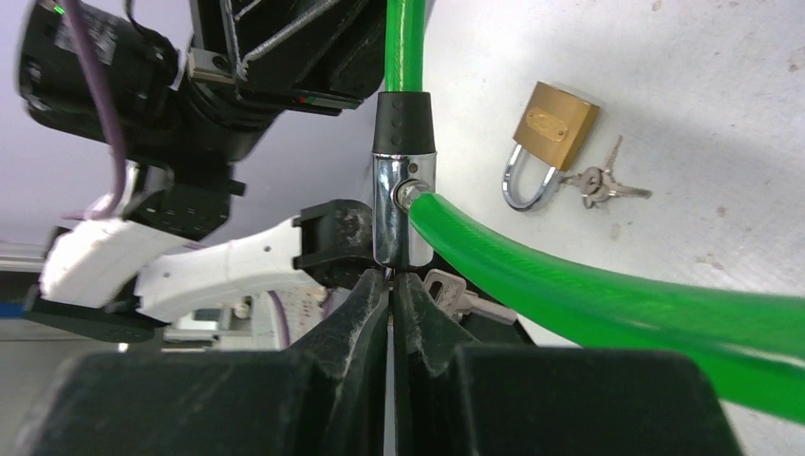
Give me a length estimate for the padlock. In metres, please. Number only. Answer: 0.100
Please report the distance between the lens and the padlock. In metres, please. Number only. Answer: 0.305
